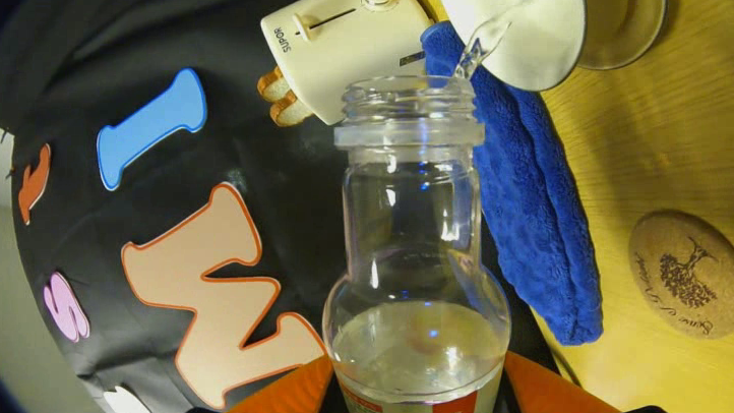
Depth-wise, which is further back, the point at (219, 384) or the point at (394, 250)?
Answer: The point at (219, 384)
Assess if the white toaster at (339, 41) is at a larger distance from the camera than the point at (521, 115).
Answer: Yes
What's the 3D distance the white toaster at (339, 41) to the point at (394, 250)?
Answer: 9.7 inches
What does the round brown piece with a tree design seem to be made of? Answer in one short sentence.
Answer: It seems to be made of cork.
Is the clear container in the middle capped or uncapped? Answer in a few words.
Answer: Uncapped, with an open top.
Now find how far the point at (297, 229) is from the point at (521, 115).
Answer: 14.8 inches
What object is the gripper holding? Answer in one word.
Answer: Bottle
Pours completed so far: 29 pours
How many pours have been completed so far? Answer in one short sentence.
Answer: 29 pours have been completed so far.
